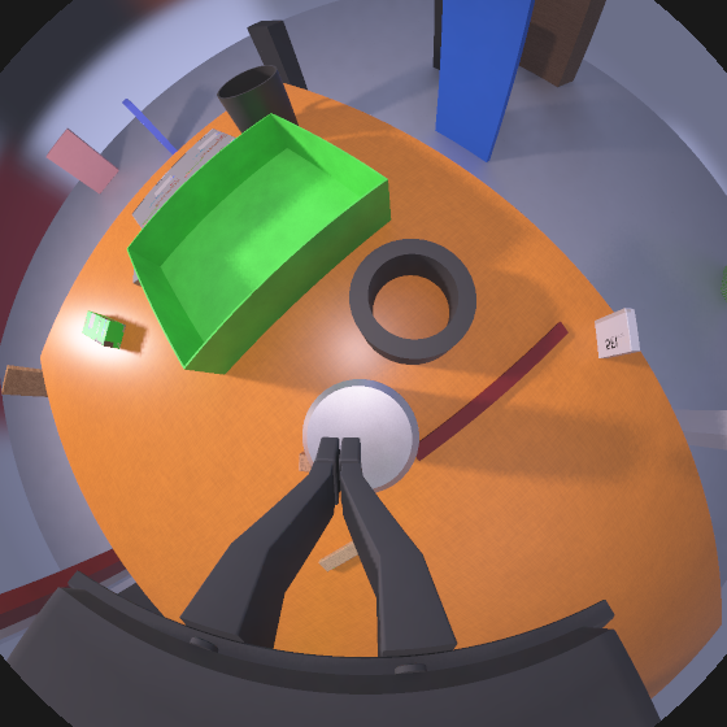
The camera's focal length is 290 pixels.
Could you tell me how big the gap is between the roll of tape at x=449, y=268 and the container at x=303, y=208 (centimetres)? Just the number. 3.7
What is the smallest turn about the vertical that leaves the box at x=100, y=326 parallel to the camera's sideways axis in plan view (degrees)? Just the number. 17
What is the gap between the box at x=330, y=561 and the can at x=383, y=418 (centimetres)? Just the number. 9.7
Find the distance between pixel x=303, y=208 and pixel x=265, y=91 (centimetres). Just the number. 17.6
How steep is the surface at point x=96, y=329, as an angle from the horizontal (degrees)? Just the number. 0
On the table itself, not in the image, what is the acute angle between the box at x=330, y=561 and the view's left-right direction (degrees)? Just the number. 40
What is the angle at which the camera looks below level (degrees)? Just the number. 81
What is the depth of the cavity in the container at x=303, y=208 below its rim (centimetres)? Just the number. 6.8
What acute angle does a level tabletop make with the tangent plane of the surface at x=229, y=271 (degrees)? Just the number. 0
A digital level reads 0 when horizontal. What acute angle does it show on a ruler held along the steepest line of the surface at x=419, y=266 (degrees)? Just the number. 90
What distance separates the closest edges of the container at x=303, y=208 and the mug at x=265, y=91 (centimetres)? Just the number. 1.4
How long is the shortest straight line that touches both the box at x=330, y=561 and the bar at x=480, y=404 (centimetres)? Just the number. 10.8
